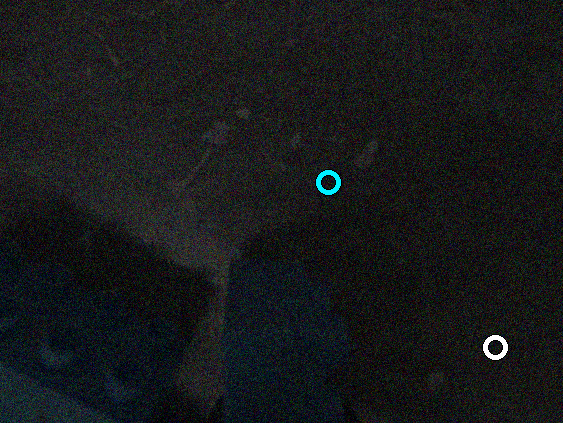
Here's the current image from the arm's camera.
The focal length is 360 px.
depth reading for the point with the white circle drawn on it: 9cm
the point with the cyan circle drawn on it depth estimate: 9cm
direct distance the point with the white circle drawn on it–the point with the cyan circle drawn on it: 6cm
